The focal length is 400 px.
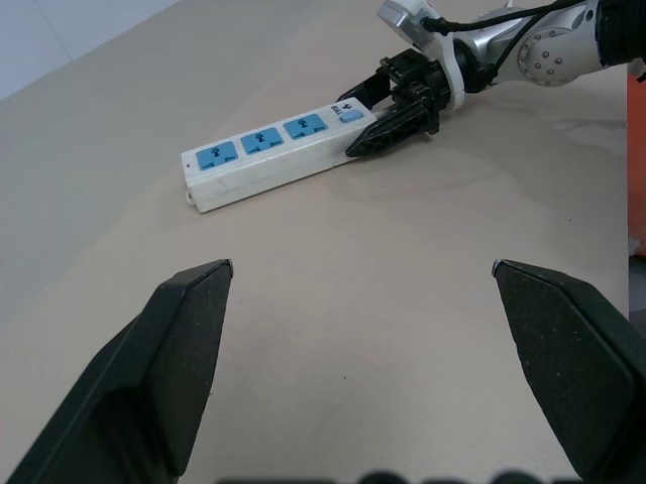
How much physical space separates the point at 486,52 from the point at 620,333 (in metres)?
0.35

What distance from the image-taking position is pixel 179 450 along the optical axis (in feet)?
0.22

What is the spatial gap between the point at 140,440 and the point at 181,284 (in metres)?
0.03

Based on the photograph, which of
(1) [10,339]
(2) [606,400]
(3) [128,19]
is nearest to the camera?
(2) [606,400]

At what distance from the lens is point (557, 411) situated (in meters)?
0.08

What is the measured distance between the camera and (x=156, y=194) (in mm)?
377

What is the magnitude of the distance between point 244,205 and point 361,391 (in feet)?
0.63

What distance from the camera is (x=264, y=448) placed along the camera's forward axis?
21.2cm

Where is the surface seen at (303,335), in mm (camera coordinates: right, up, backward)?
(-13, -59, -257)

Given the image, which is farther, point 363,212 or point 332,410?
point 363,212

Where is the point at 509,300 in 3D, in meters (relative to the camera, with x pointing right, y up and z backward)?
(0.045, -0.014, -0.097)

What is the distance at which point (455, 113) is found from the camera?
0.40m

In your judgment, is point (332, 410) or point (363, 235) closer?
point (332, 410)

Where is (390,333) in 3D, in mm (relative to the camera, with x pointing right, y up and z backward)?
(42, -56, -250)

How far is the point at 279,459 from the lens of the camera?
0.681ft

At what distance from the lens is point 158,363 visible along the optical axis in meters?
0.06

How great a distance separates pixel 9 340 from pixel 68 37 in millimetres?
532

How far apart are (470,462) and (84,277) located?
30.4 centimetres

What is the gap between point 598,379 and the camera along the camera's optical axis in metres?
0.06

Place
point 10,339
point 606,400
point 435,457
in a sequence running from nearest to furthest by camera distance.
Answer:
point 606,400, point 435,457, point 10,339

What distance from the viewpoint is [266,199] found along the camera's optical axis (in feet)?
1.15

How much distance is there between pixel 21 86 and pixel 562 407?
0.74m

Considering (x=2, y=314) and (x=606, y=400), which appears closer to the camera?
(x=606, y=400)
